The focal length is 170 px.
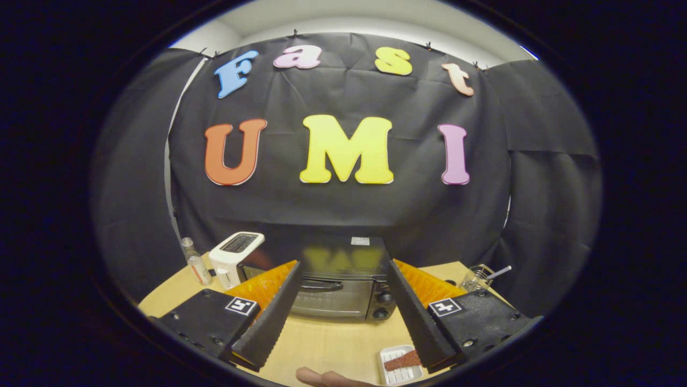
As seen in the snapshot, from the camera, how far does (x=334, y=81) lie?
56.1cm

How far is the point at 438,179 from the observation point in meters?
0.626

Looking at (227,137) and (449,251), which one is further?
(449,251)

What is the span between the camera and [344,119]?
1.947 ft

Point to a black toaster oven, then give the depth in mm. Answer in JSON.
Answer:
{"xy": [339, 279], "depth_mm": 257}

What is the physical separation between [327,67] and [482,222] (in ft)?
3.661

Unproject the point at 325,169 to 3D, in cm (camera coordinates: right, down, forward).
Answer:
(-8.3, -10.8, 61.6)

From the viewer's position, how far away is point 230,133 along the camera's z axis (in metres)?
0.558

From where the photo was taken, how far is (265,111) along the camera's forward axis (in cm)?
56.1

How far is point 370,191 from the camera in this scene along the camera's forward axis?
24.87 inches

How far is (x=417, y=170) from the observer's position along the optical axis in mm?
624

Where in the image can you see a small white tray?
(398, 374)

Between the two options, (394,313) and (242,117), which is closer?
(394,313)

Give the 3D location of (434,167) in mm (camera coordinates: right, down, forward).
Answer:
(343, -126, 621)

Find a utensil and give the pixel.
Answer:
(480, 276)

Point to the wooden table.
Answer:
(327, 338)

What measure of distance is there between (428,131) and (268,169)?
2.160 ft

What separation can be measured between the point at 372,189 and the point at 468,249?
0.620 meters

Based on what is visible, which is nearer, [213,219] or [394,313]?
[394,313]

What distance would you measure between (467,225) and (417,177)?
380 mm

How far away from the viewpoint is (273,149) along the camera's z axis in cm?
58.9

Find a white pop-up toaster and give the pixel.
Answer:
[232, 258]

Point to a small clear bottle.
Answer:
(195, 263)
